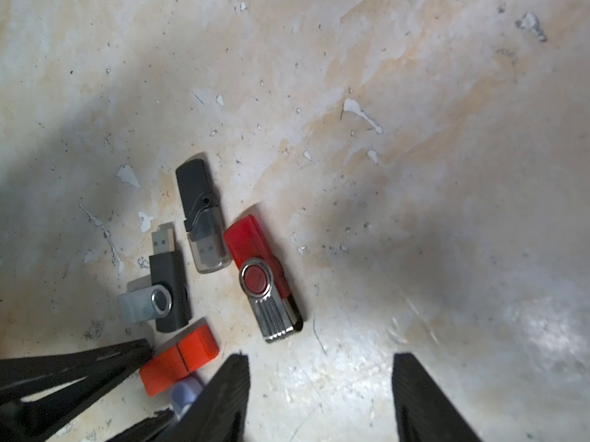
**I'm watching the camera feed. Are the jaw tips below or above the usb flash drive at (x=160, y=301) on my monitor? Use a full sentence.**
The jaw tips appear below the usb flash drive at (x=160, y=301) in the image.

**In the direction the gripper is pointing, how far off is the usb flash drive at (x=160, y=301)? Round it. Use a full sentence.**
Projected onto the approach axis, the distance from the fingertips to the usb flash drive at (x=160, y=301) comes to 0.06 m.

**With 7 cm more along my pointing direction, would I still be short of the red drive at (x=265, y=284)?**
no

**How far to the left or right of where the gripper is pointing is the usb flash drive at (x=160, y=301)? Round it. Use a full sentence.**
To line the gripper up with the usb flash drive at (x=160, y=301), it needs to move 0.08 m to the left.

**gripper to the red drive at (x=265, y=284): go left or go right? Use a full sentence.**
Aligning the TCP with the red drive at (x=265, y=284) requires a shift to the left.

